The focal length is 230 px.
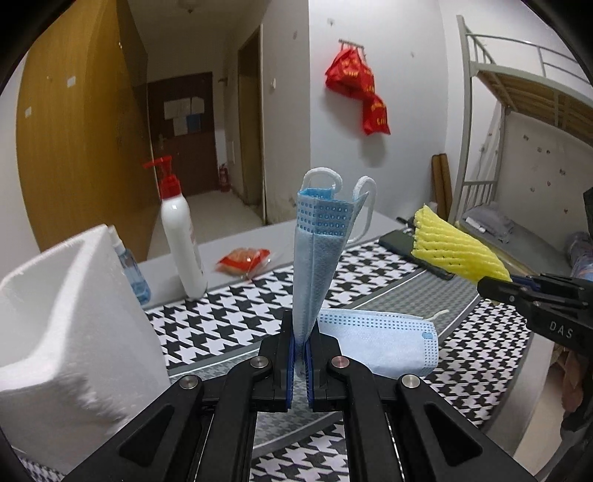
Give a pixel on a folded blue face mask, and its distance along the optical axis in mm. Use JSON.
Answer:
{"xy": [318, 252], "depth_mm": 76}

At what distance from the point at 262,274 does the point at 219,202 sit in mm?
2951

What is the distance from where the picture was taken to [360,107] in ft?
3.95

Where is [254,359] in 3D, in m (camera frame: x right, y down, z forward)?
(-0.017, 0.039, 0.081)

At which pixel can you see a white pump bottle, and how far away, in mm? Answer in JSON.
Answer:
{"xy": [182, 241], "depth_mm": 261}

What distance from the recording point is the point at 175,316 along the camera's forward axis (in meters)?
0.28

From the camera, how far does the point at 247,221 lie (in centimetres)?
242.2

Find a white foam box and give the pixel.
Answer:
(66, 303)

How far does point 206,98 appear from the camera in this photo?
2.69 metres

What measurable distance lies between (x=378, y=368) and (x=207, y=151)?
12.549ft

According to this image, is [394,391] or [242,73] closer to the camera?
[394,391]

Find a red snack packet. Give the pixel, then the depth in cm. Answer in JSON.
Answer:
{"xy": [243, 259], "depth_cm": 35.4}

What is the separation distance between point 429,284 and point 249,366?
337 millimetres

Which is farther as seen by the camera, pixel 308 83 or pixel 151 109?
pixel 151 109

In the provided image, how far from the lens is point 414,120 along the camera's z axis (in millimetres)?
1447

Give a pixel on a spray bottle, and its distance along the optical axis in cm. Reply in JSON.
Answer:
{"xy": [129, 267], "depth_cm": 26.8}

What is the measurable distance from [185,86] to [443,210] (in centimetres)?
386.3

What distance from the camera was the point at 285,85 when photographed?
1.24 meters

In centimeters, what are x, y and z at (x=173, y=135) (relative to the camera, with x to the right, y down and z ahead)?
(-192.5, -188.0, 276.0)

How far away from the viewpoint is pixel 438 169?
1.79 metres

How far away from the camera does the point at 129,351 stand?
123 mm

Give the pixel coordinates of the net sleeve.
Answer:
[456, 252]

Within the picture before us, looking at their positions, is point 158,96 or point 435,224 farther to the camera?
point 158,96
